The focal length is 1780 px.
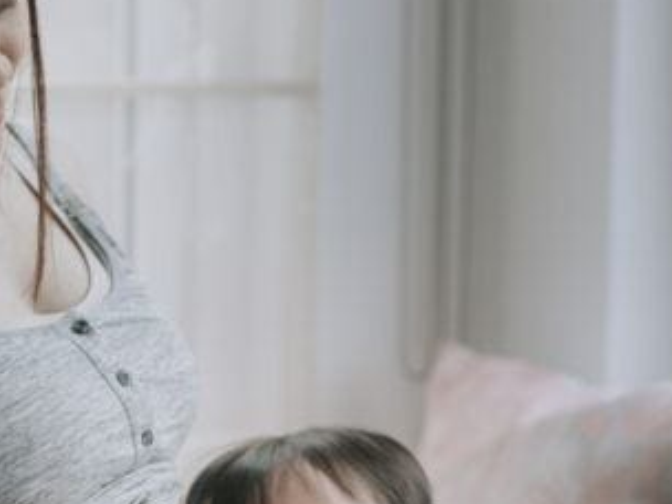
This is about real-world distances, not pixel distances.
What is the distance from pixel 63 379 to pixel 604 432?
2.31 ft

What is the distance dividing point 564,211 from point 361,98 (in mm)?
325

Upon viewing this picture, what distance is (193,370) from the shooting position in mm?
1566

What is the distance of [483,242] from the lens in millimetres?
2566

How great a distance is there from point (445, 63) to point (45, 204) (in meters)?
1.10

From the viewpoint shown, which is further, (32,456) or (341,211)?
(341,211)

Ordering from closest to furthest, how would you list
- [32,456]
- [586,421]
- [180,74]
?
[32,456] → [586,421] → [180,74]

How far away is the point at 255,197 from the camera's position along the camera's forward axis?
2318 millimetres

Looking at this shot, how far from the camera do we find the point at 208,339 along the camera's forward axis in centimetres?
230

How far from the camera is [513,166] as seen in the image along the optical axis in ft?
8.19

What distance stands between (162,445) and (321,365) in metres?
1.03

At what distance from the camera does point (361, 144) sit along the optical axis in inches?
97.9

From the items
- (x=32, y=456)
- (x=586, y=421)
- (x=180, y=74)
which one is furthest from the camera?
(x=180, y=74)

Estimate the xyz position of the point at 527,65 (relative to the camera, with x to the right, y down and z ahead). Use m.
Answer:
(0.26, -0.25, 2.46)

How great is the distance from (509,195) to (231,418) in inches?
20.4

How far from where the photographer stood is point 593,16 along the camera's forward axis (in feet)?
7.65

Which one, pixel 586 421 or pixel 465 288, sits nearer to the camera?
pixel 586 421

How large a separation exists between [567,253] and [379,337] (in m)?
0.31

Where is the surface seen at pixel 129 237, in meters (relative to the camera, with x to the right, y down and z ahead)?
(-0.26, -0.02, 2.26)

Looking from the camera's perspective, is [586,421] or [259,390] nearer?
[586,421]

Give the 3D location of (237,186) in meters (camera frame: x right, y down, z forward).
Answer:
(-0.13, -0.08, 2.31)

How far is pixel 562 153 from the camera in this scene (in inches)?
94.3

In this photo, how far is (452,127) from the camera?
2541 mm
